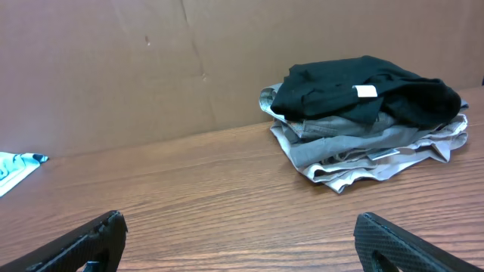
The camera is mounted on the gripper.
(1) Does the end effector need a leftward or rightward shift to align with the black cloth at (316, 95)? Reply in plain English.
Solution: I'm going with right.
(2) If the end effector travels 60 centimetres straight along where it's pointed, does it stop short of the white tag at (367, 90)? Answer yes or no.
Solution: No.
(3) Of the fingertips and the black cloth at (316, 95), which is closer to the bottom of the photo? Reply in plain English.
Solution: The fingertips are closer to the bottom edge than the black cloth at (316, 95).
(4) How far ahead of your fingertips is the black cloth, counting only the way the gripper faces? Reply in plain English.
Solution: Around 29.1 centimetres to go.
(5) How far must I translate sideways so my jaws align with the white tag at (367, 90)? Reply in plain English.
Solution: About 18.2 centimetres to the right.
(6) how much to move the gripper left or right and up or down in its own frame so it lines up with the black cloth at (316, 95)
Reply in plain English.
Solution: You'd move 11.4 centimetres to the right and 2.8 centimetres down.
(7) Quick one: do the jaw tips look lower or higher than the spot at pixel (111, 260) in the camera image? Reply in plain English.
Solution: The jaw tips are higher in the camera image.
